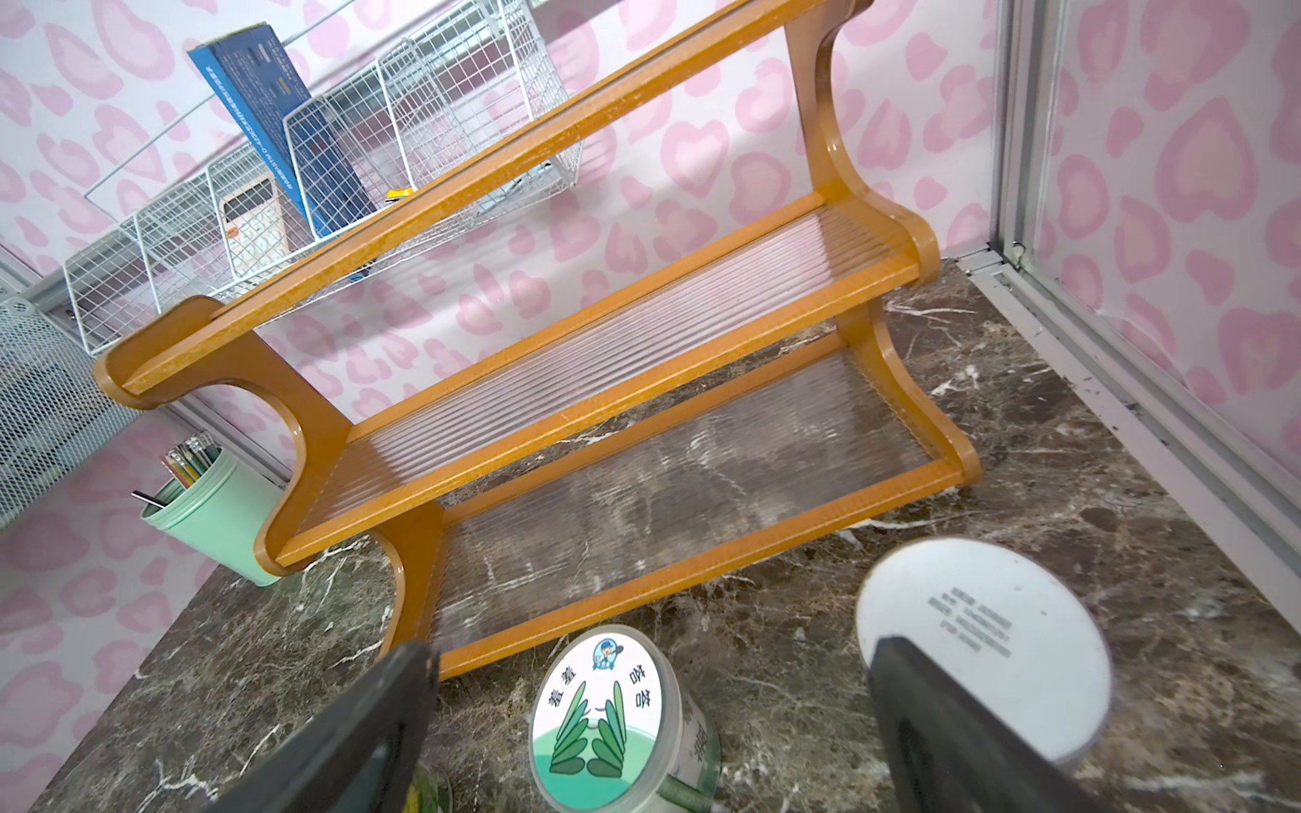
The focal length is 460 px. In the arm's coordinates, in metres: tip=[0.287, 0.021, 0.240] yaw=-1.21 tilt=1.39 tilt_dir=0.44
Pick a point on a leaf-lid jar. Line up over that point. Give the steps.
Leaf-lid jar: pixel (598, 711)
Where the gripper would land: below the image
Offset right in the image ≈ -0.090 m
Offset up in the image ≈ 0.055 m
Image right, in the arm's axes = (cos(yaw), sin(yaw)) = (cos(-1.21), sin(-1.21)) = (0.353, -0.936)
Image up, in the arm's axes = (-sin(yaw), cos(yaw)) = (0.936, 0.353)
Move = offset right · image right + offset up · image up = -0.090 · (0.353, -0.936) + 0.055 · (0.936, 0.353) = (0.020, 0.104) m
New position = tip + move = (0.287, 0.021) + (0.020, 0.104) = (0.307, 0.125) m
Distance to move = √(0.020² + 0.104²) = 0.106 m
Lined up to begin with (within 0.02 m)? 0.106 ≥ 0.02, so no
